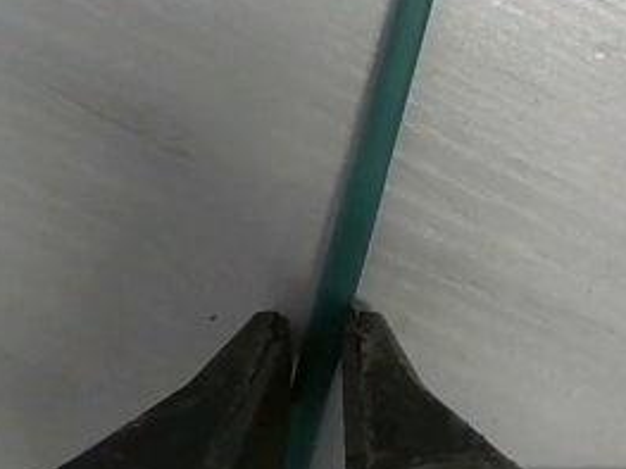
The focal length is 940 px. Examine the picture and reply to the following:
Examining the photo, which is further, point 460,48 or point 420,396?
point 460,48

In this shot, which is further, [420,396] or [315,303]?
[315,303]

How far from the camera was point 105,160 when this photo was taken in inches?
5.57

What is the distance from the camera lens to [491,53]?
0.448 ft

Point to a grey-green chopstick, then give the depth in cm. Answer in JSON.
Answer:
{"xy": [403, 51], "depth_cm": 13.6}

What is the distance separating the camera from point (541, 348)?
15.1 cm

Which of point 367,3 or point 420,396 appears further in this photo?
point 367,3

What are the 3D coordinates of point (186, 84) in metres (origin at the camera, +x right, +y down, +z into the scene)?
(-0.018, -0.022, 0.138)

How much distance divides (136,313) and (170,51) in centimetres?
4.2

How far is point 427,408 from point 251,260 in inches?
2.11

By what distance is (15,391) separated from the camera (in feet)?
0.50

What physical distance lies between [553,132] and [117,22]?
0.218ft

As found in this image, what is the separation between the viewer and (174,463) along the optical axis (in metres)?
0.09

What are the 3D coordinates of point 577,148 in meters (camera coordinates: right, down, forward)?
(0.040, -0.013, 0.141)

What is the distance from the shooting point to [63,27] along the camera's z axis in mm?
135

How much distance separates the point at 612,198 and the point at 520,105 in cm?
2.1

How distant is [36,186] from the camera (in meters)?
0.14

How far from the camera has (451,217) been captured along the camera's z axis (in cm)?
14.4
